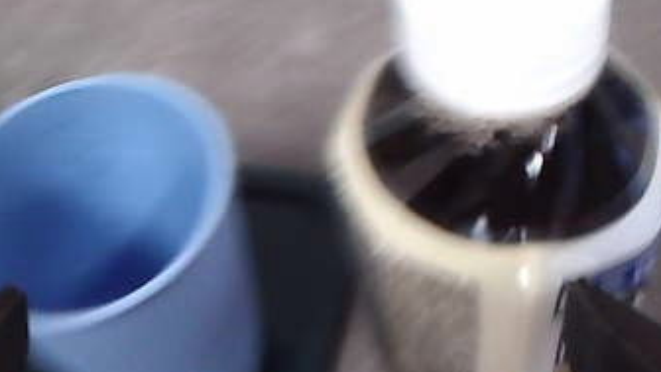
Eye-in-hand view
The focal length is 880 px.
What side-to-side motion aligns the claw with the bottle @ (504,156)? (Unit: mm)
right 32 mm
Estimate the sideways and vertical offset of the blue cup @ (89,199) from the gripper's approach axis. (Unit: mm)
left 67 mm / down 62 mm
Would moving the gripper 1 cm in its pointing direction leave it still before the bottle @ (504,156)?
yep
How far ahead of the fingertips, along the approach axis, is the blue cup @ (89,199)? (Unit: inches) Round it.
6 in
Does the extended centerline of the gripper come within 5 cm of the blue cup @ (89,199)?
nope
